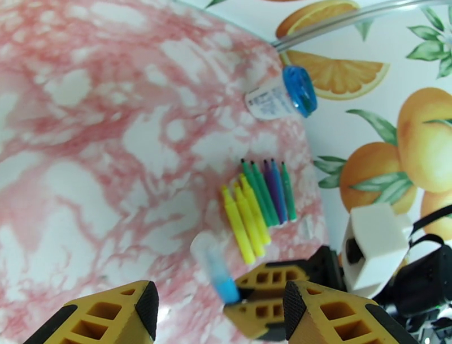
Input: Which direction in the image should the green pen at (285, 175) move to be in line with the gripper? Say right or left.
Output: left
Input: If we want the gripper farther from the blue-lidded container at (287, 94), do we nudge it right or left?
Output: left
Input: Toward which side edge of the image should the blue pen at (281, 209) be moved to line up with the gripper?
Output: left
